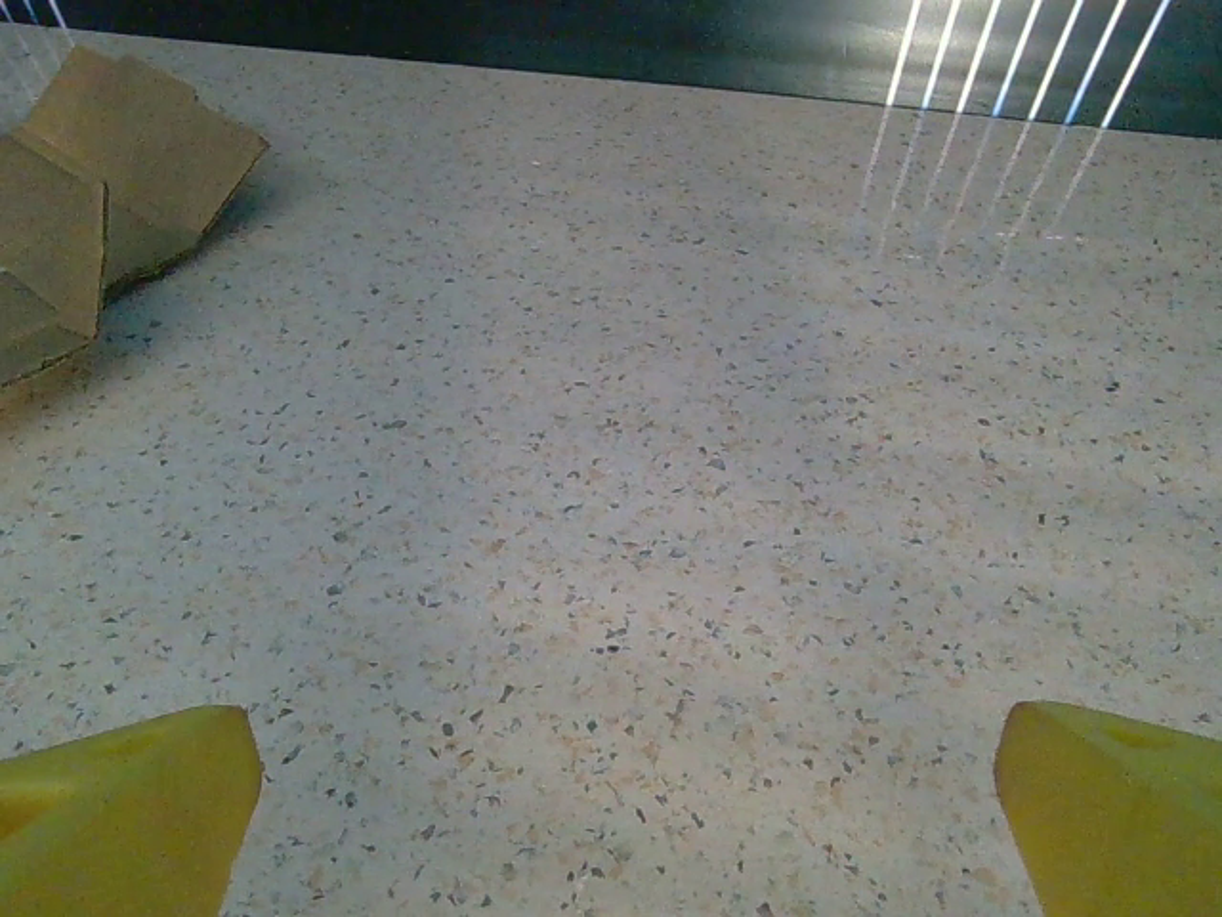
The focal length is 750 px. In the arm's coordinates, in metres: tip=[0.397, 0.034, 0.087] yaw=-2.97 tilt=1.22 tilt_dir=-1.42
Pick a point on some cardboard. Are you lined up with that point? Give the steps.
Cardboard: at (121, 170)
Going straight down, the gripper lands at: (611, 903)
Offset right in the image ≈ -0.210 m
Offset up in the image ≈ 0.271 m
Image right, in the arm's axes = (cos(yaw), sin(yaw)) = (cos(-2.97), sin(-2.97)) = (-0.985, -0.171)
Image up, in the arm's axes = (-sin(yaw), cos(yaw)) = (0.171, -0.985)
Move = offset right × image right + offset up × image up = -0.210 × (-0.985, -0.171) + 0.271 × (0.171, -0.985) = (0.253, -0.231) m
Goal = tip + move = (0.397, 0.034) + (0.253, -0.231) = (0.650, -0.197) m
Distance to move = √(0.253² + (-0.231)²) = 0.343 m
Lined up (within 0.02 m)? 0.343 ≥ 0.02, so no
